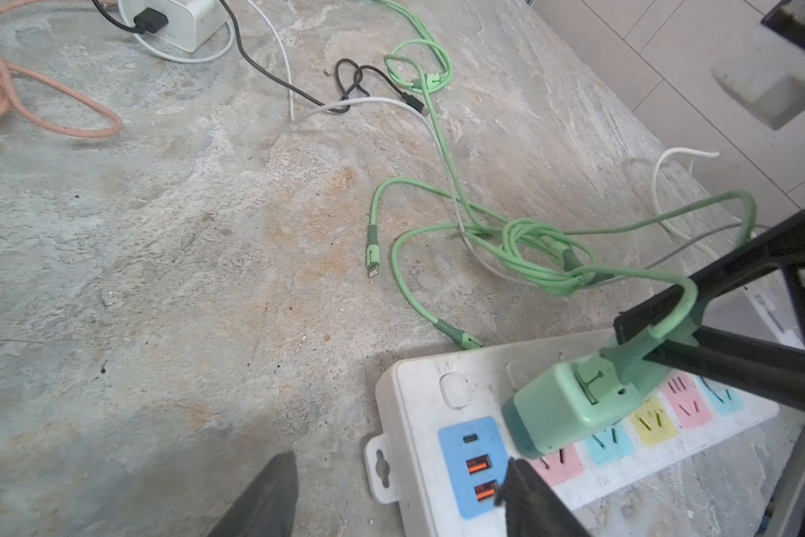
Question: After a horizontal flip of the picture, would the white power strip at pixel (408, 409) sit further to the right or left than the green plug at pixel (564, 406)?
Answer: right

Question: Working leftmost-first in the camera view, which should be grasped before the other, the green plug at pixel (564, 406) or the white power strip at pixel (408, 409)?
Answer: the white power strip

